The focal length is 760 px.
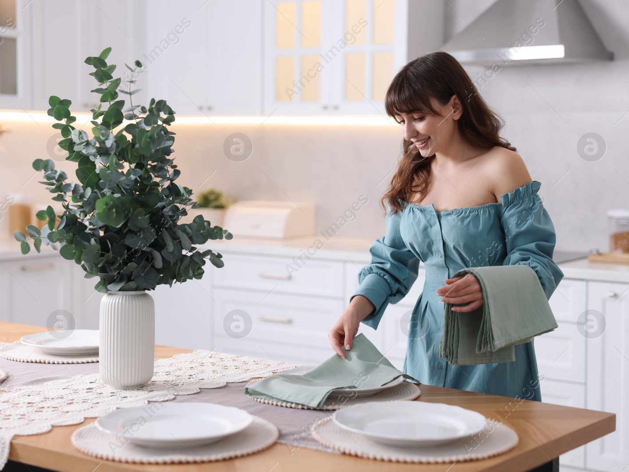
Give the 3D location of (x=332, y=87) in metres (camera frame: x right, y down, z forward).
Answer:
(0.09, -0.70, 3.58)

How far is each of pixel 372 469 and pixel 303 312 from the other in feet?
8.19

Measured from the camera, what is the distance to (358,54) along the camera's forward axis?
3499 mm

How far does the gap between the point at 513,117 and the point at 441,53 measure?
6.10 ft

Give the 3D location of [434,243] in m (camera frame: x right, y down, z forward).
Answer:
(0.27, 0.02, 1.73)

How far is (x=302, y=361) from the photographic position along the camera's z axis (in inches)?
137

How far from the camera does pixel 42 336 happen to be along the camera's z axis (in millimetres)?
1755

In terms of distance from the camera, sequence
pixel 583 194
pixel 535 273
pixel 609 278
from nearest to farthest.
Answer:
1. pixel 535 273
2. pixel 609 278
3. pixel 583 194

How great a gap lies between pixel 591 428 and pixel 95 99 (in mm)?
3279

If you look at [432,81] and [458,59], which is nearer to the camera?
[432,81]

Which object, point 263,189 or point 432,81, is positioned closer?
point 432,81

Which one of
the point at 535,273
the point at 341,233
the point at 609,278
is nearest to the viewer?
the point at 535,273

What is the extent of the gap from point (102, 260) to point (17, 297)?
7.60 feet

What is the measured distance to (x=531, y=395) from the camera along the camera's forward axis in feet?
5.51

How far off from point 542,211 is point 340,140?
239cm

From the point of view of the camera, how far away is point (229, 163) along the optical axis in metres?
4.31

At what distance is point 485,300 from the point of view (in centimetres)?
134

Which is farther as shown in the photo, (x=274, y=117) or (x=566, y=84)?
(x=274, y=117)

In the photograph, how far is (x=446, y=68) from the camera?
5.37 feet

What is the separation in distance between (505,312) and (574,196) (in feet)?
6.98

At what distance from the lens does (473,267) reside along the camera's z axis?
4.70 ft

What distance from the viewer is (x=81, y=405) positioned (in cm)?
127

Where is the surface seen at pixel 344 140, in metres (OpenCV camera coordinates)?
(0.15, -0.49, 3.91)
